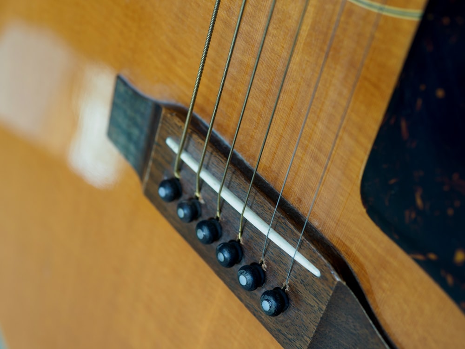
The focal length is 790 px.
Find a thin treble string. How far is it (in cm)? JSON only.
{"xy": [337, 135], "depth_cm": 23.7}
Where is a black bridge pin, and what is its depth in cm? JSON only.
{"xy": [251, 276], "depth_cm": 26.0}
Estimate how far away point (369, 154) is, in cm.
22.9
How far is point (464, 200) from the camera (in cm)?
20.9
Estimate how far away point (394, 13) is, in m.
0.216
